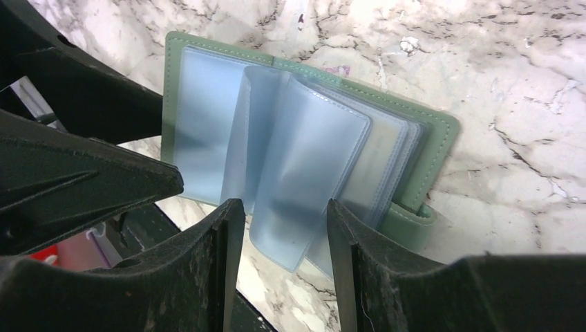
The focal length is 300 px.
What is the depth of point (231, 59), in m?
0.154
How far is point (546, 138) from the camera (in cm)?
10.9
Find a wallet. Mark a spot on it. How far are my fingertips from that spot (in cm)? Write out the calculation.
Where the fingertips would meet: pixel (284, 205), depth ~ 14.9 cm
Wallet: pixel (285, 138), depth ~ 15.6 cm
Forward = object depth - fingertip depth = 15.6 - 14.9 = 0.7 cm
Right of the fingertips ~ 0.1 cm
Down from the fingertips ~ -3.4 cm
Straight-line distance = sqrt(forward**2 + right**2 + down**2) = sqrt(0.7**2 + 0.1**2 + (-3.4)**2) = 3.5 cm
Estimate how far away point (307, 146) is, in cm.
14.8
